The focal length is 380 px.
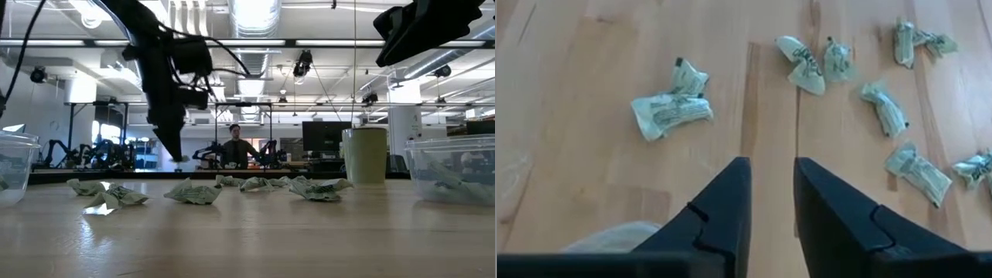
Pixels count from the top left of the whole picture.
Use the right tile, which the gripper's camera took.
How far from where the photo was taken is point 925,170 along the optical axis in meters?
0.309

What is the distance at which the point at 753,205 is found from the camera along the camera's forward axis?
269mm

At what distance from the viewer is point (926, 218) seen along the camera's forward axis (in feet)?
0.993

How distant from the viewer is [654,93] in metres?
0.278

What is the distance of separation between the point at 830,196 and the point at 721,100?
0.215 meters

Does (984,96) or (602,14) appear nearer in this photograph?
(602,14)

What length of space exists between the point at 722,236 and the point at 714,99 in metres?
0.231

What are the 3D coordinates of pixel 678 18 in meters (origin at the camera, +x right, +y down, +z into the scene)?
(-0.054, -0.099, 0.306)

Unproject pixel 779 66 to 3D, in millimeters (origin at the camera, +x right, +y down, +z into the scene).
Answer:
(29, -61, 317)

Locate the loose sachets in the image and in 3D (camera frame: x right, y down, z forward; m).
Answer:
(674, 109), at (-0.048, -0.020, 0.260)

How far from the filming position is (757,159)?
28.2 cm

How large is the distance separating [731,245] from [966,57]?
16.05 inches

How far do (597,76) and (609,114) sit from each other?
3.0 cm

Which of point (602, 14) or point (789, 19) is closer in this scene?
point (602, 14)

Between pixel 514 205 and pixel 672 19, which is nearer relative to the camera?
pixel 514 205

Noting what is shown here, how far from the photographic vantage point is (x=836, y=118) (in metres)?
0.313

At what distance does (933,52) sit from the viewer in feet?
1.209

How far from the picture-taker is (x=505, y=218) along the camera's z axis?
0.225 m
